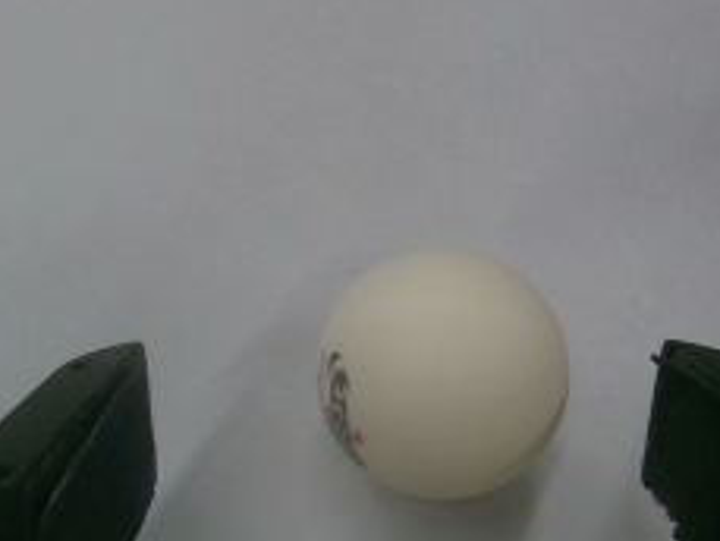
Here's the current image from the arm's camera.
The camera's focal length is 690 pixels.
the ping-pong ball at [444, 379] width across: 3.7cm.
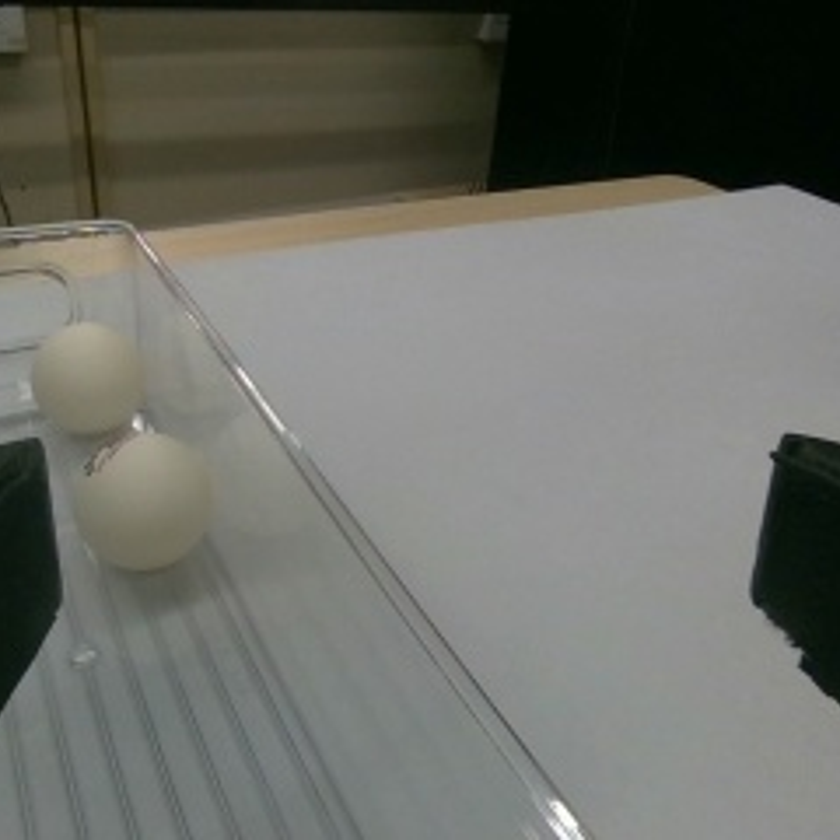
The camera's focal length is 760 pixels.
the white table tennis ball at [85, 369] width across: 3.8cm.
